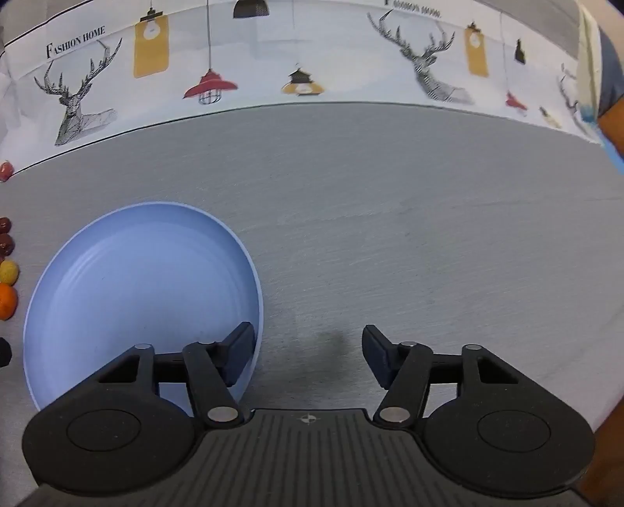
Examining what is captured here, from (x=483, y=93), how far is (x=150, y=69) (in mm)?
625

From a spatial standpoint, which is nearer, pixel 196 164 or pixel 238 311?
pixel 238 311

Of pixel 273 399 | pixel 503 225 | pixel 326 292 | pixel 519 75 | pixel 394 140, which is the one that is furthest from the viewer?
pixel 519 75

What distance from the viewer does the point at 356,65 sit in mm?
401

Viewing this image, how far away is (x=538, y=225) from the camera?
248 millimetres

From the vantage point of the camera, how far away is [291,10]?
34.5cm

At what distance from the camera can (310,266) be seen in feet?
0.66

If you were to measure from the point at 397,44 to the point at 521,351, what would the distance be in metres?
0.51

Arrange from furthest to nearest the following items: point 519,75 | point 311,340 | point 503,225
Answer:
1. point 519,75
2. point 503,225
3. point 311,340

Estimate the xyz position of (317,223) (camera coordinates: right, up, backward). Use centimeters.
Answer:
(0.6, 2.9, -22.7)

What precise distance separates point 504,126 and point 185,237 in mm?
537

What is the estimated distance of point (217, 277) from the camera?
0.16 meters

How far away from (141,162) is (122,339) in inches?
8.31

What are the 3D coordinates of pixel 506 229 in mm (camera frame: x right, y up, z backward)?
(194, 31, -239)

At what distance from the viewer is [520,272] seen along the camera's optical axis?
209 mm

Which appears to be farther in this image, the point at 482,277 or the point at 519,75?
the point at 519,75

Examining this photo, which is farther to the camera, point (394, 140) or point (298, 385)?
point (394, 140)

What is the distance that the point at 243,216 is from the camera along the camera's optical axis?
0.23m

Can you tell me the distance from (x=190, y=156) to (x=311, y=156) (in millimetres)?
126

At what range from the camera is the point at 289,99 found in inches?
13.98

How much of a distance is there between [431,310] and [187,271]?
0.529 feet

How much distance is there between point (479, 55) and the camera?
429 mm

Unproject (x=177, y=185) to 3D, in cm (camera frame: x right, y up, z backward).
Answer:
(-12.4, 7.1, -24.7)
